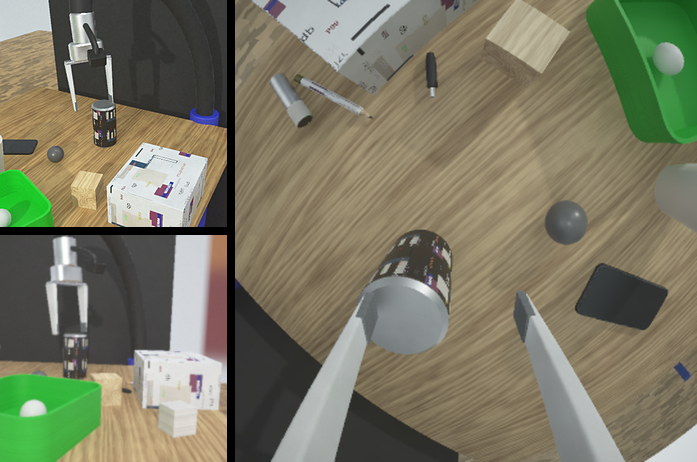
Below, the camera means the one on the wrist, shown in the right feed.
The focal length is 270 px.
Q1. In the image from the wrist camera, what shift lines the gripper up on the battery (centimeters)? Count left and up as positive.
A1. [+16.1, +15.1]

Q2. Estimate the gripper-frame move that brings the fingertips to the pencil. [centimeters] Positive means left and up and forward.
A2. [+11.7, +15.1, +13.5]

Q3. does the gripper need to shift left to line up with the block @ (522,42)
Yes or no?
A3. no

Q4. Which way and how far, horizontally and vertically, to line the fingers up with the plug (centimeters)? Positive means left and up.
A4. [+1.2, +16.4]

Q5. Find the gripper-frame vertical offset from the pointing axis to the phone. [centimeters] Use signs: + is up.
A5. -7.8

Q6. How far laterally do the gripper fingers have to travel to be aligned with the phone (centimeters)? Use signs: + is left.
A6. -22.2

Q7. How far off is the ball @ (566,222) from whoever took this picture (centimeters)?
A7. 23.3

